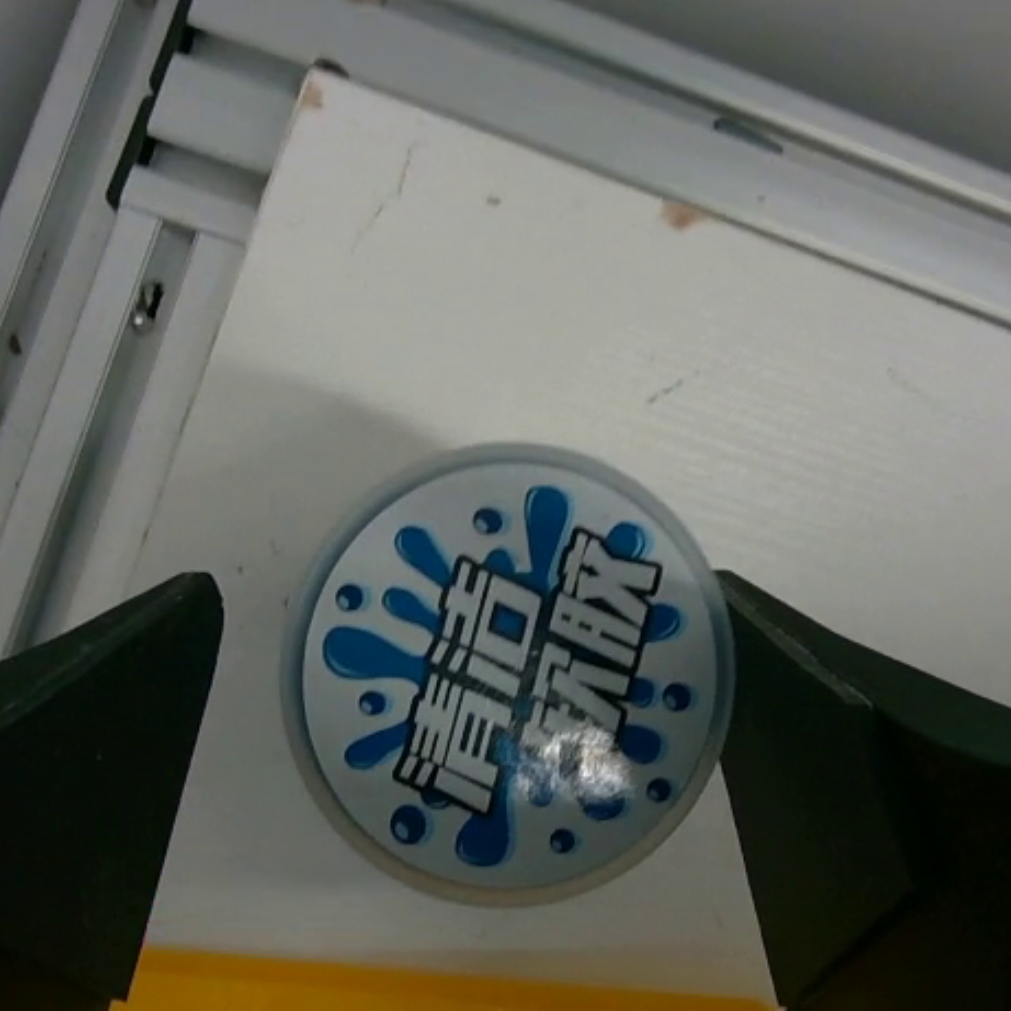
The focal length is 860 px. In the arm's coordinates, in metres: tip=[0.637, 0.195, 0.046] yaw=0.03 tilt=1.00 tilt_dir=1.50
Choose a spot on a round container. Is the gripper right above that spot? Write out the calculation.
Round container: at (507, 676)
Going straight down, the gripper lands at: (452, 590)
Offset right in the image ~ 0.005 m
Offset up in the image ~ -0.012 m
Image right, in the arm's axes = (cos(yaw), sin(yaw)) = (cos(0.03), sin(0.03)) = (1.000, 0.030)
Image up, in the arm's axes = (-sin(yaw), cos(yaw)) = (-0.030, 1.000)
Move = offset right * image right + offset up * image up = 0.005 * (1.000, 0.030) + (-0.012) * (-0.030, 1.000) = (0.005, -0.012) m
Target = tip + move = (0.637, 0.195) + (0.005, -0.012) = (0.642, 0.183) m
Length of the move = sqrt(0.005**2 + (-0.012)**2) = 0.013 m
Lined up (within 0.02 m)? 0.013 < 0.02, so yes
